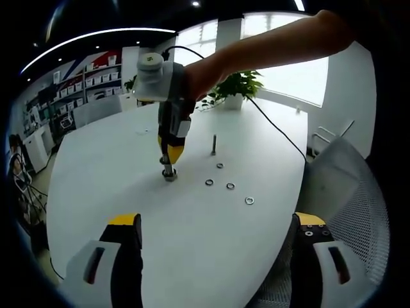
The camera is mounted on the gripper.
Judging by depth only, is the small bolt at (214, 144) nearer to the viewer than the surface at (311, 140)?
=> yes
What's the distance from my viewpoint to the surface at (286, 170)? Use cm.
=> 34.9 centimetres
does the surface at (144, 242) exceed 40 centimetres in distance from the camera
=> no
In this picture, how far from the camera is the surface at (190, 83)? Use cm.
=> 19.5 centimetres
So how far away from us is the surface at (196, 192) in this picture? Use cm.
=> 26.8 centimetres
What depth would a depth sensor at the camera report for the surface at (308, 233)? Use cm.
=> 6.6 centimetres
